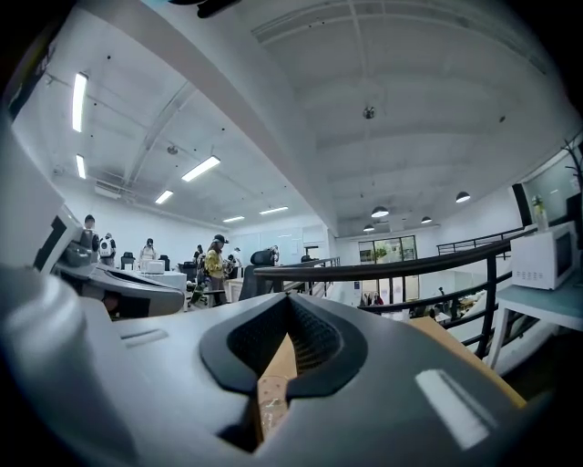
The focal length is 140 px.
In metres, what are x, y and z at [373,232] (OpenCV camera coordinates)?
(3.988, 0.133, 5.985)

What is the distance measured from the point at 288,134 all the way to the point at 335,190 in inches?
168.51

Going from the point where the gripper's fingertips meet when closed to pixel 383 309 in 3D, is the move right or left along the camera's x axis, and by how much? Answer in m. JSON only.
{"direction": "right", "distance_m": 0.517}

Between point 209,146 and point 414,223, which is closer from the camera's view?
point 209,146

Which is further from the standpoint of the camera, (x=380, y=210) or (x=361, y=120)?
(x=380, y=210)

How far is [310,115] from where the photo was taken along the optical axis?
2.317 meters

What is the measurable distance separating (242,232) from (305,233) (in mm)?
2961

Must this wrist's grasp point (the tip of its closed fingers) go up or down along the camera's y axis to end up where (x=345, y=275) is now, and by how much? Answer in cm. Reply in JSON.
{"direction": "down", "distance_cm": 20.2}

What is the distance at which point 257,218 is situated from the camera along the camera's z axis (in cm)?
642.3

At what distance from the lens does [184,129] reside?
2.138 m

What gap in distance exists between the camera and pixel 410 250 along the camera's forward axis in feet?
17.023

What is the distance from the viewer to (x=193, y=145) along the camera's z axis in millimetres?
2664

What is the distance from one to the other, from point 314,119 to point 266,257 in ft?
9.431

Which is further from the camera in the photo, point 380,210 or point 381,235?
point 381,235

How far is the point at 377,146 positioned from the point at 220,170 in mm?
4586

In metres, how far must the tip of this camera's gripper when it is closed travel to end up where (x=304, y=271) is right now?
0.749

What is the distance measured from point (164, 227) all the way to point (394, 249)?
9967mm

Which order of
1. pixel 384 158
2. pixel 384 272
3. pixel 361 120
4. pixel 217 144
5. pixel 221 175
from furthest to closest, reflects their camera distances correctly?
pixel 221 175
pixel 384 158
pixel 217 144
pixel 361 120
pixel 384 272

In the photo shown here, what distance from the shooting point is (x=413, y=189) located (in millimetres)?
4771

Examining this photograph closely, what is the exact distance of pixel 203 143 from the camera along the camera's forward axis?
2699mm

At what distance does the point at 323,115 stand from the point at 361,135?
1116 mm

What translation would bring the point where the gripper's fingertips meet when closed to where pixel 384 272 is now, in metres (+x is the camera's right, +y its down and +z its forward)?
(0.515, 0.178, 0.532)

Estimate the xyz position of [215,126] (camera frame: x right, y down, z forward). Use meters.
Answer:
(-1.595, -2.196, 2.319)

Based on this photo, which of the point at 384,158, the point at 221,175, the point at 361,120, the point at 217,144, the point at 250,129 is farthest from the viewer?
the point at 221,175

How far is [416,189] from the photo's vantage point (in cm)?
471.2

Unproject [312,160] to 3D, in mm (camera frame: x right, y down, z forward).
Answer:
(480, -1451, 2731)

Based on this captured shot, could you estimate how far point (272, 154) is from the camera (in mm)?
1421
